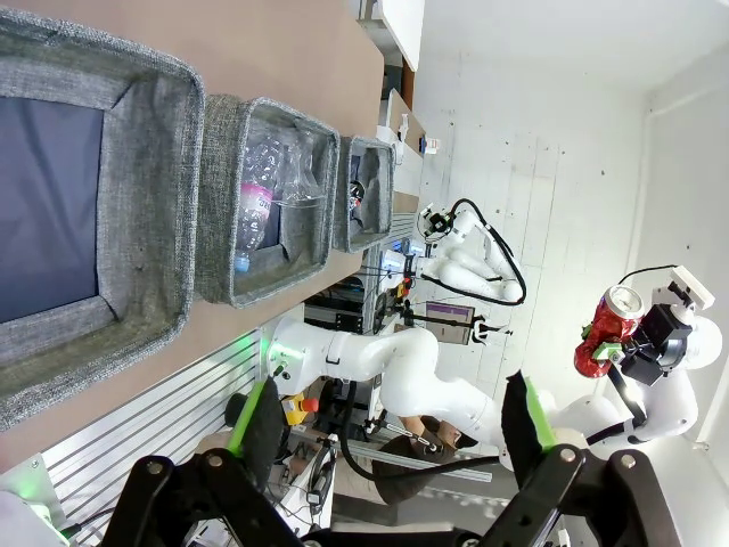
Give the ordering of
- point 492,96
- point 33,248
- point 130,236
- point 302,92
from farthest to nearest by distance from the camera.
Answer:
1. point 492,96
2. point 302,92
3. point 130,236
4. point 33,248

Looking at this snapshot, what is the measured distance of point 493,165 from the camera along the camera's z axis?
11.069 ft

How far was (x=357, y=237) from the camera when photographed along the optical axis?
0.91 m

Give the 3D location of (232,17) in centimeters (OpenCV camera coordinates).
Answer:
(-16.2, -31.4, 40.8)

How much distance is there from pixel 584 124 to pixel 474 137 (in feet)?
3.35

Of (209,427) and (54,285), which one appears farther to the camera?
(209,427)

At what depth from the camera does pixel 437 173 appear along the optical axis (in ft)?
11.51

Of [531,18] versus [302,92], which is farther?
[531,18]

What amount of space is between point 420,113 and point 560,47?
137.6cm

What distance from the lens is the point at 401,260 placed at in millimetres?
2313

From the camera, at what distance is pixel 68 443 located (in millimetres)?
413

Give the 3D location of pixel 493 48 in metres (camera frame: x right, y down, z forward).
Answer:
(1.054, -1.933, 2.980)

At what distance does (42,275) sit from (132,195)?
0.11m

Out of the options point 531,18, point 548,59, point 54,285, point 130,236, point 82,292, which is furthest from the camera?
point 548,59

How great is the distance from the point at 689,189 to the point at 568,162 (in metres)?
1.18

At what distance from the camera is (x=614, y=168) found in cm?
309.6

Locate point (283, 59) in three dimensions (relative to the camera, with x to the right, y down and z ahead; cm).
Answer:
(-12.5, -32.4, 54.2)

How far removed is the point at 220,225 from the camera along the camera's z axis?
383 mm

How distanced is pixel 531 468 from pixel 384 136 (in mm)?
1917

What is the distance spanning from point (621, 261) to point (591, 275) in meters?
0.31

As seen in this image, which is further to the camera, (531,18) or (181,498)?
(531,18)

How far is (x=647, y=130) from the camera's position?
9.623 ft

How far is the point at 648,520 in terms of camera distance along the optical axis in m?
0.07
